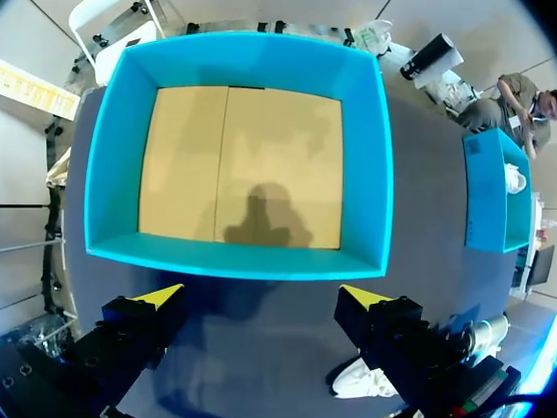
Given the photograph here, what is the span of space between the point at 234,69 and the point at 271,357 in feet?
1.730

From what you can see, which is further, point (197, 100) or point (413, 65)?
point (413, 65)

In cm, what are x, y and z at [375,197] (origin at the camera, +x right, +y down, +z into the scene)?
(12.4, -1.4, 25.1)

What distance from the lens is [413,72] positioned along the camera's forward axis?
3.837 feet

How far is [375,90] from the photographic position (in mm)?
232

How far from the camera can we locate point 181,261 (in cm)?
20.9

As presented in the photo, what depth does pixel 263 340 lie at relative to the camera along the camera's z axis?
34.7 centimetres

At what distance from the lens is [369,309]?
0.241 feet

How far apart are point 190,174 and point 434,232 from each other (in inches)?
20.45

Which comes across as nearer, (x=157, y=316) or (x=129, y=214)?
(x=157, y=316)

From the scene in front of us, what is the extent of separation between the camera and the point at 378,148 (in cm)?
24.3

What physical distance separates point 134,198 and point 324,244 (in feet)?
1.098

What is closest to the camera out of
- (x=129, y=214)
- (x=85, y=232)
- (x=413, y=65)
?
(x=85, y=232)

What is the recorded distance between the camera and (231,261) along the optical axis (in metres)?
0.236

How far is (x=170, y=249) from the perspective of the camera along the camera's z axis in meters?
0.249

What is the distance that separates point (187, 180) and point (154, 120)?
5.46 inches

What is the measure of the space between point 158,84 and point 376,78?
1.212 feet

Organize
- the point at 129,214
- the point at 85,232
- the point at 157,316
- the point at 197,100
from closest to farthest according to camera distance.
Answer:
the point at 157,316 → the point at 85,232 → the point at 129,214 → the point at 197,100

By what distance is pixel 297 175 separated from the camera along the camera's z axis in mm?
347

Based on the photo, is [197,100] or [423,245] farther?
[423,245]

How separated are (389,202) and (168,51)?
360 millimetres

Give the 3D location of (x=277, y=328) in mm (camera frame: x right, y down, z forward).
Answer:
(2, 221, 350)

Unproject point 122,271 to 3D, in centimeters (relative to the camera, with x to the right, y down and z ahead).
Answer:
(-29.8, 12.2, 31.5)
